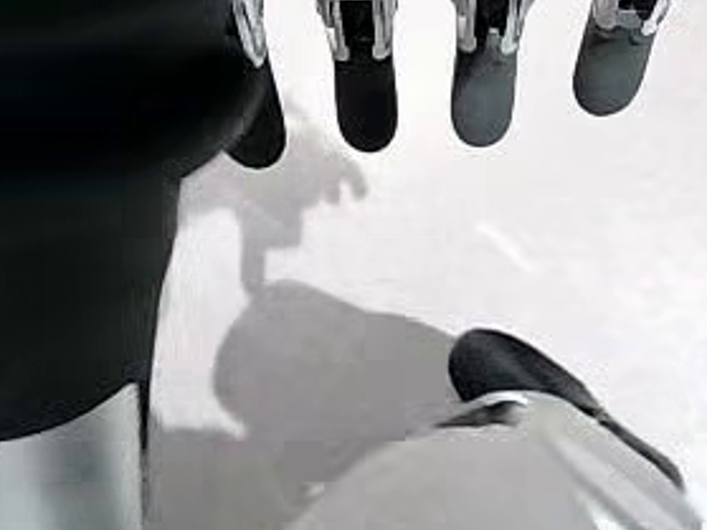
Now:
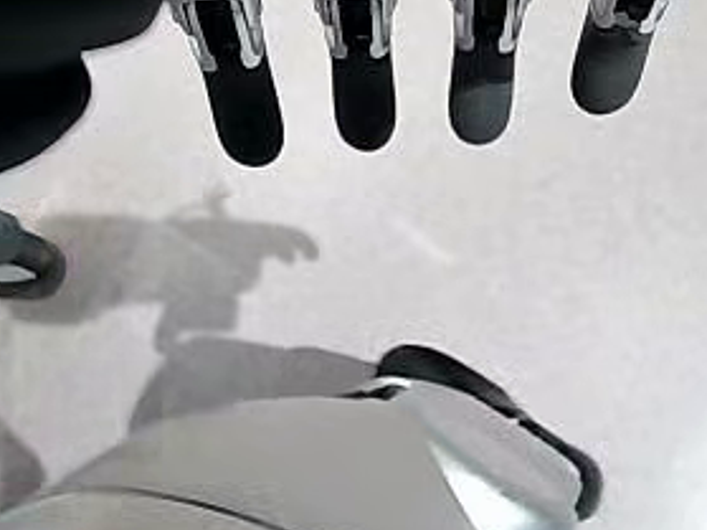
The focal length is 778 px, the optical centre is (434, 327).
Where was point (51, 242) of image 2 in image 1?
hidden
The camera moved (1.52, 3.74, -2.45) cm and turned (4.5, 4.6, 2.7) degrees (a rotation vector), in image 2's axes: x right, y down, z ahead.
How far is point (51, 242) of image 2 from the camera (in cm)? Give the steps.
In image 1: hidden, so can't triangulate
Depth by eye ≈ 75.2 cm
